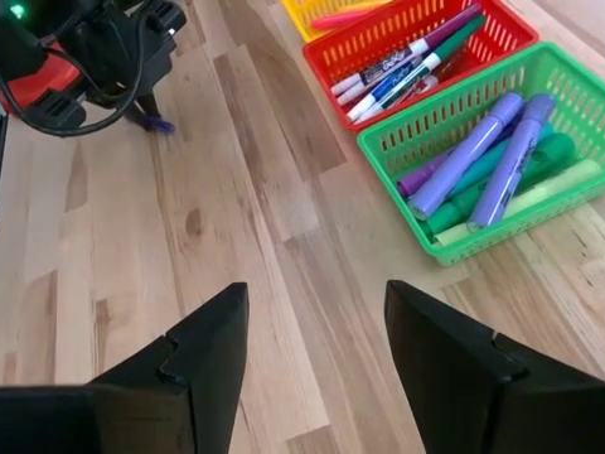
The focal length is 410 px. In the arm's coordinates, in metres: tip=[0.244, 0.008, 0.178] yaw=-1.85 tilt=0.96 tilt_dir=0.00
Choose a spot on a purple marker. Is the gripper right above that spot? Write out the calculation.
Purple marker: at (489, 212)
Spot straight below the gripper: (405, 399)
Offset right in the image ≈ 0.073 m
Offset up in the image ≈ 0.104 m
Image right, in the arm's axes = (cos(yaw), sin(yaw)) = (cos(-1.85), sin(-1.85)) = (-0.276, -0.961)
Image up, in the arm's axes = (-sin(yaw), cos(yaw)) = (0.961, -0.276)
Move = offset right · image right + offset up · image up = 0.073 · (-0.276, -0.961) + 0.104 · (0.961, -0.276) = (0.080, -0.099) m
Target = tip + move = (0.244, 0.008) + (0.080, -0.099) = (0.324, -0.091) m
Distance to move = √(0.080² + (-0.099)²) = 0.127 m
Lined up (within 0.02 m)? 0.127 ≥ 0.02, so no
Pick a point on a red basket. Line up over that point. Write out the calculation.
Red basket: at (352, 48)
Spot straight below the gripper: (405, 399)
Offset right in the image ≈ 0.001 m
Offset up in the image ≈ 0.293 m
Image right, in the arm's axes = (cos(yaw), sin(yaw)) = (cos(-1.85), sin(-1.85)) = (-0.276, -0.961)
Image up, in the arm's axes = (-sin(yaw), cos(yaw)) = (0.961, -0.276)
Move = offset right · image right + offset up · image up = 0.001 · (-0.276, -0.961) + 0.293 · (0.961, -0.276) = (0.281, -0.082) m
Target = tip + move = (0.244, 0.008) + (0.281, -0.082) = (0.525, -0.074) m
Distance to move = √(0.281² + (-0.082)²) = 0.293 m
Already lined up (within 0.02 m)? 0.293 ≥ 0.02, so no
